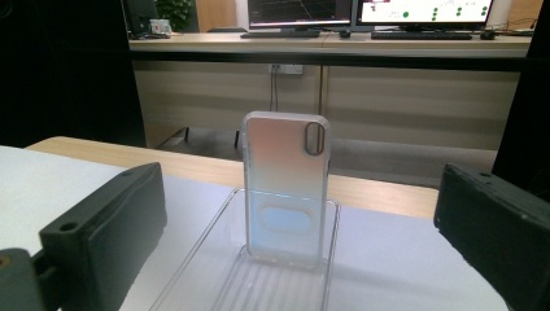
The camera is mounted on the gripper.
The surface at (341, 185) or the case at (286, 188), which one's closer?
the case at (286, 188)

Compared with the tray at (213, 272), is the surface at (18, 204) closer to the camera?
no

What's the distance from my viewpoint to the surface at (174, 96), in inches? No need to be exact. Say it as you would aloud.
sixty-four inches

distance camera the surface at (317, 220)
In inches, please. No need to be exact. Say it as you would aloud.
ten inches

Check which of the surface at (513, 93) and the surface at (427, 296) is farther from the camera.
the surface at (513, 93)

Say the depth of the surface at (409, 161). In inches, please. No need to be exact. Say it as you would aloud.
seventy inches

